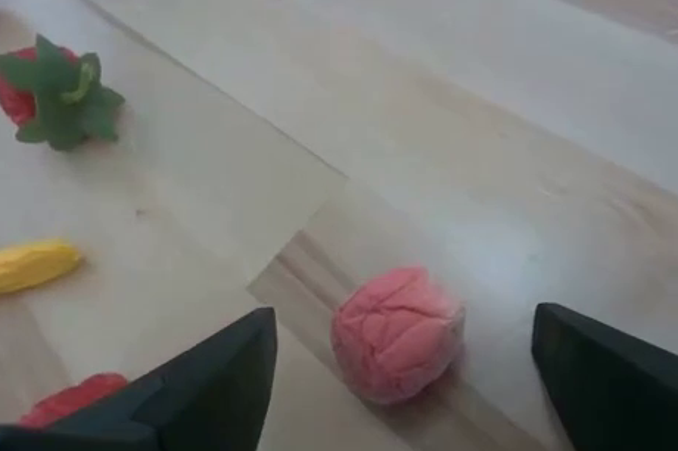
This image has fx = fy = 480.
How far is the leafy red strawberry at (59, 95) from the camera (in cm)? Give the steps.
Actual size: about 3.5 cm
Opposite edges: (47, 39), (72, 147)
Size in pixels = sqrt((72 - 47)^2 + (147 - 39)^2) = 111 px
Distance from the camera = focal length * actual size / size in pixels = 480 * 3.5 / 111 = 15.1 cm
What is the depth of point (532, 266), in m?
0.112
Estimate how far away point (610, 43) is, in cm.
13.3
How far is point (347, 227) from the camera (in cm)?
12.7
